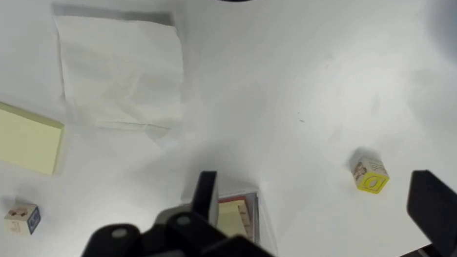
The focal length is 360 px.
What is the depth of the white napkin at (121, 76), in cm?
39.3
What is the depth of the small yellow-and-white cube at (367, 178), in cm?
47.3
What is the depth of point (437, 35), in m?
0.371
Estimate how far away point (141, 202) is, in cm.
51.1
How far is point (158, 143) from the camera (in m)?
0.449
